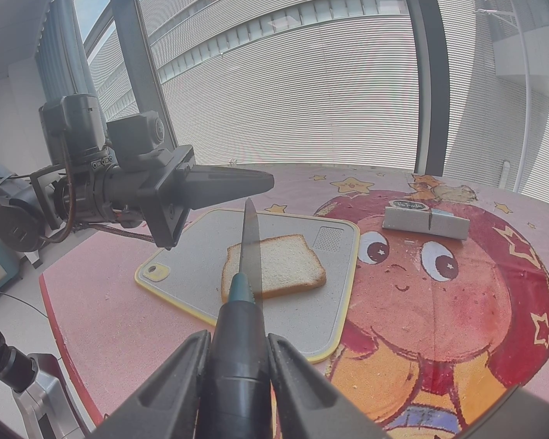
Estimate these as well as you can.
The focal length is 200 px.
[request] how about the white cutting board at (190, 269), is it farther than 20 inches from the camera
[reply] No
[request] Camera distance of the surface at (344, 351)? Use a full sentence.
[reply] Looking through the camera, the surface at (344, 351) is about 5.4 inches away.
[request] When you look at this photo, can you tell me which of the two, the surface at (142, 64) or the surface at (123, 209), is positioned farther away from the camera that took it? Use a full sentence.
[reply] From the camera's viewpoint, the farther of the surface at (142, 64) and the surface at (123, 209) is the surface at (142, 64).
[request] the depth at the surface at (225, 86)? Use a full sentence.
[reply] The camera sees the surface at (225, 86) at a depth of 36.5 inches.
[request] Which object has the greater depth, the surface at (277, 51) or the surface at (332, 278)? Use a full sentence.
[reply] Of the surface at (277, 51) and the surface at (332, 278), the more distant from the viewpoint is the surface at (277, 51).
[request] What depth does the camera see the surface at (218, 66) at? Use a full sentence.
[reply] In this image, the depth of the surface at (218, 66) is roughly 34.2 inches.
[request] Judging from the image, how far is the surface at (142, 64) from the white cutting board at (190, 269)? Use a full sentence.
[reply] Measured in 3D, the distance from the surface at (142, 64) to the white cutting board at (190, 269) is 57.3 inches.
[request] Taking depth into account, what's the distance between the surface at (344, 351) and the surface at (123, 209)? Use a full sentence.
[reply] The distance separating the surface at (344, 351) and the surface at (123, 209) is roughly 8.4 inches.
